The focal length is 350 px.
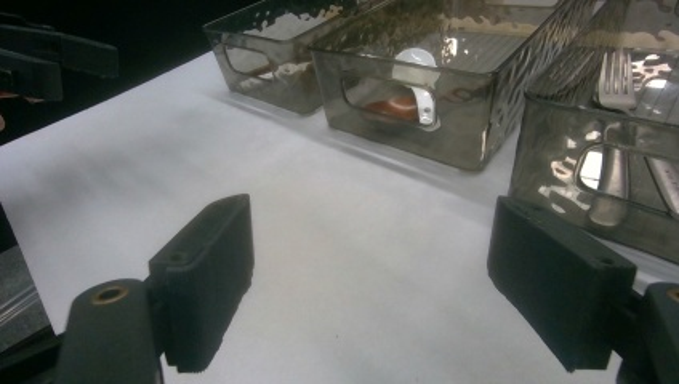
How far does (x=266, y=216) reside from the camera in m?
0.256

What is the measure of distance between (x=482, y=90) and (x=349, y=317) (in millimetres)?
152

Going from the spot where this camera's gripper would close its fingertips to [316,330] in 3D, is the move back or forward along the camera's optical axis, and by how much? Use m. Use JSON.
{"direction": "forward", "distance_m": 0.073}

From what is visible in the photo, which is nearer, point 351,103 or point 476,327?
point 476,327

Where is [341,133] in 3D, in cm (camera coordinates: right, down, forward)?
(0.3, -5.3, 31.9)

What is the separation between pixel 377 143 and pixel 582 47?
156 millimetres

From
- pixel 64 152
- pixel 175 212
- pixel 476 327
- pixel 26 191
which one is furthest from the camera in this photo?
pixel 64 152

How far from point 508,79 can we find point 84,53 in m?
0.332

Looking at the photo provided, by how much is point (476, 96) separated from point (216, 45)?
30.0 centimetres

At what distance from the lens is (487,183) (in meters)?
0.243

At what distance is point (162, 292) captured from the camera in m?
0.065

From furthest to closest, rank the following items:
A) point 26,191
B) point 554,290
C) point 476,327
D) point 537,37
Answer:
point 26,191 > point 537,37 > point 476,327 > point 554,290

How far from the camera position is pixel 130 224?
275mm

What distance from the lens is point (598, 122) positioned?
16.1 centimetres

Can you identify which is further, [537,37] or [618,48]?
[618,48]

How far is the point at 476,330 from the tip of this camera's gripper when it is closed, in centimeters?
10.4

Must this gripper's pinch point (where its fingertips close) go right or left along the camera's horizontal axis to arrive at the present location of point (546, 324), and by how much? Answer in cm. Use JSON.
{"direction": "right", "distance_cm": 3.5}

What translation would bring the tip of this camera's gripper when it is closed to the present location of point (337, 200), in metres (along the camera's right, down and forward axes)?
(-0.010, 0.000, 0.143)

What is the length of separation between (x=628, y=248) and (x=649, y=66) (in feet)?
0.728

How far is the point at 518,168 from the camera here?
8.15 inches

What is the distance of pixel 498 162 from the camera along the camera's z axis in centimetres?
25.6

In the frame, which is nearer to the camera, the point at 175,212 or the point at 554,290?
the point at 554,290

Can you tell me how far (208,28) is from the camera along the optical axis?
15.27 inches

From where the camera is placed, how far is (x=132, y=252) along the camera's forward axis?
25.3 cm

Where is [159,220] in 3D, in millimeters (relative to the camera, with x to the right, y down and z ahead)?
(-142, 22, 274)

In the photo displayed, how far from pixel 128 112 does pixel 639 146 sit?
489 mm

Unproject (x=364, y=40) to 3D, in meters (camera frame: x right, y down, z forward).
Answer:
(0.025, -0.151, 0.347)
